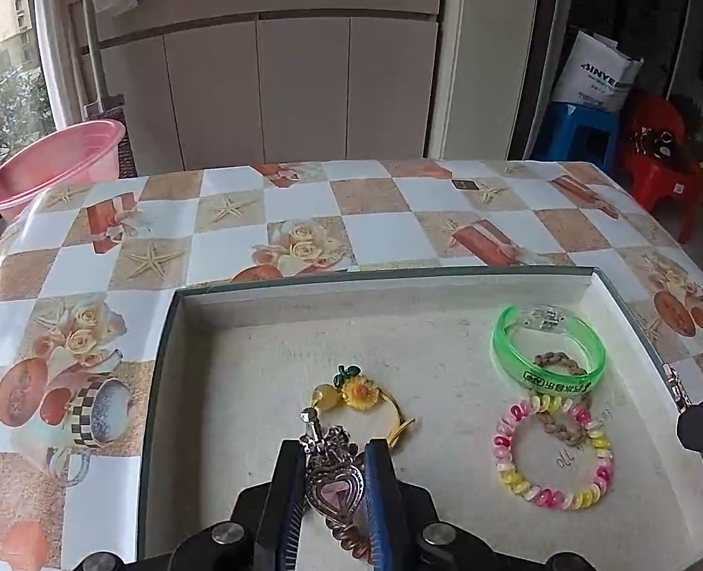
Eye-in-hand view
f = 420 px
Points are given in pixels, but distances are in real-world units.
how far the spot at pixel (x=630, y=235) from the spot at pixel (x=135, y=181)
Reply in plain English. In the real scene, the spot at pixel (x=630, y=235) and the spot at pixel (x=135, y=181) are separated by 52.7 cm, point to point.
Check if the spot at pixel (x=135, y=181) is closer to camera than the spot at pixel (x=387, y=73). yes
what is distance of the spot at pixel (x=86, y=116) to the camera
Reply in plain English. The spot at pixel (x=86, y=116) is at a depth of 108.3 cm.
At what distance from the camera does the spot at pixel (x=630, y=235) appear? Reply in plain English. The image puts the spot at pixel (x=630, y=235) at a depth of 37.7 cm.
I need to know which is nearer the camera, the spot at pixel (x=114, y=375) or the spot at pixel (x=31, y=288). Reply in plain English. In this photo, of the spot at pixel (x=114, y=375) and the spot at pixel (x=31, y=288), the one closer to the camera is the spot at pixel (x=114, y=375).
